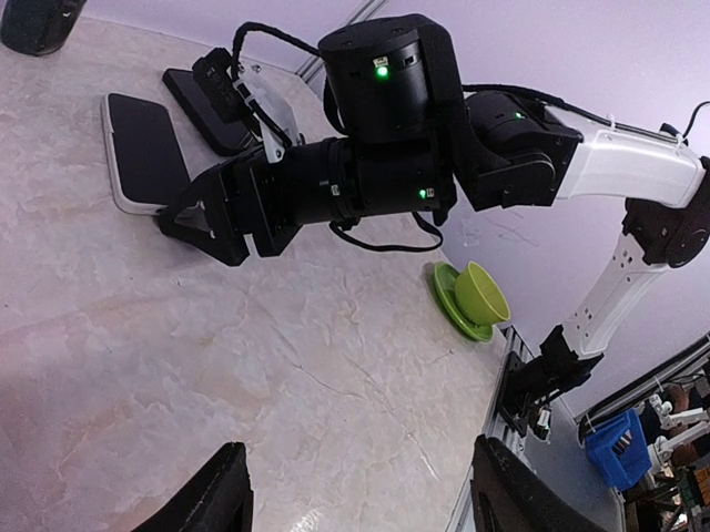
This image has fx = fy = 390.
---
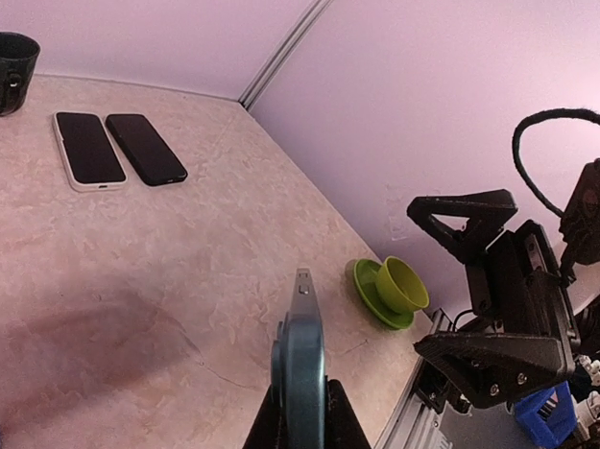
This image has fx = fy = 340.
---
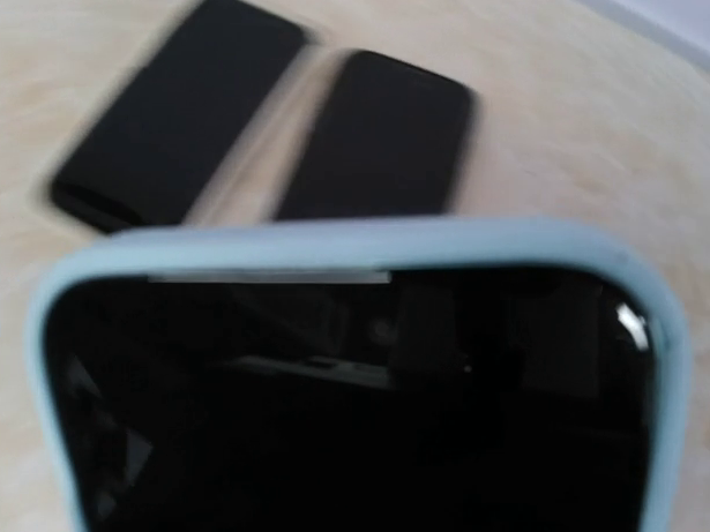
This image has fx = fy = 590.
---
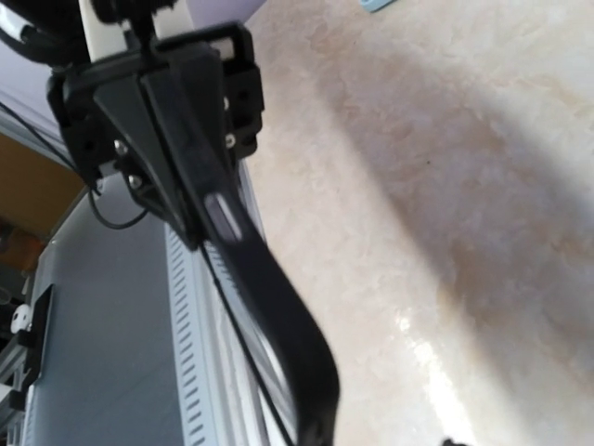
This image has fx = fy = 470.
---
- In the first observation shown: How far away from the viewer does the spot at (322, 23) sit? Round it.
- About 73 cm.
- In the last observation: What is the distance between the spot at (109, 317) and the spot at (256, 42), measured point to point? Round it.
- It's about 38 cm.
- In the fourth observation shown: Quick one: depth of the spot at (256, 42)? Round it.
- Its depth is about 58 cm.
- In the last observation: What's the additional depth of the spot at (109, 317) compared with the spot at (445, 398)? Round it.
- By about 30 cm.
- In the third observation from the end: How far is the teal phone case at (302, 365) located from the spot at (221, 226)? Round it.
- Best guess: 40 cm.
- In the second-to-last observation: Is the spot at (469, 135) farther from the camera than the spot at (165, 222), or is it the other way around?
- The spot at (469, 135) is the more distant one.
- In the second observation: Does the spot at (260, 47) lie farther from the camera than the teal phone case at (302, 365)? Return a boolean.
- true
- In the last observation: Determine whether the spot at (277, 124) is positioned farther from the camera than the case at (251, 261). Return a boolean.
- true
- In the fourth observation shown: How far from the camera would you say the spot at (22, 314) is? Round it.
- Estimated at 76 cm.
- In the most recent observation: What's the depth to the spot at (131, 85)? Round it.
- The depth is 19 cm.
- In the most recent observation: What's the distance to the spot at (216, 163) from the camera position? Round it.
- I'd say 14 cm.
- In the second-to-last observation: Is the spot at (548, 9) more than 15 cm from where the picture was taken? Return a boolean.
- true
